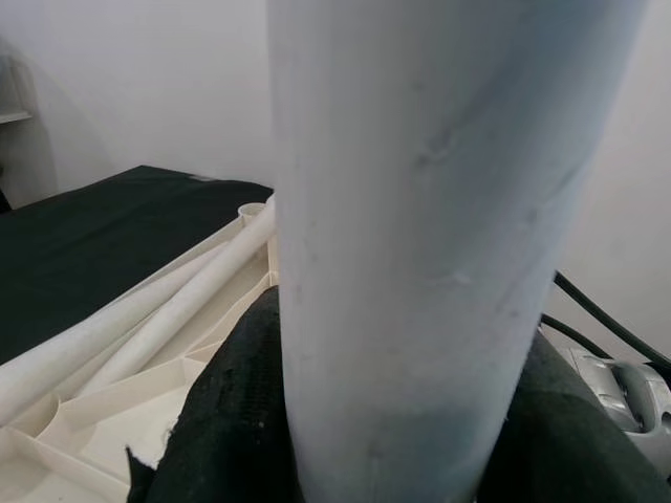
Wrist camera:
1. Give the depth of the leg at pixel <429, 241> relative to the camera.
5.1 cm
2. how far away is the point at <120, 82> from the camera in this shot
84.5 cm
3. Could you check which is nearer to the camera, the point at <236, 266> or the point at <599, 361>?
the point at <599, 361>
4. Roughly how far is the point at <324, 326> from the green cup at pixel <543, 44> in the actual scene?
green cup not visible
